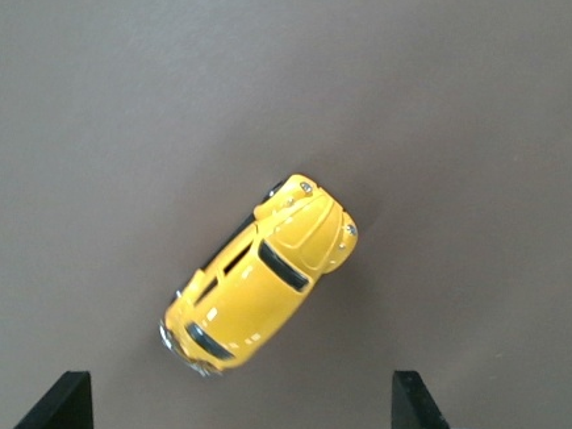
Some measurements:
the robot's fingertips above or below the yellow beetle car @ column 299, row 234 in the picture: below
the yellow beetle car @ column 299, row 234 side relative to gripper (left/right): right
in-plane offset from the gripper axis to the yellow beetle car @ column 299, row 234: right: 0.021 m, then up: 0.034 m
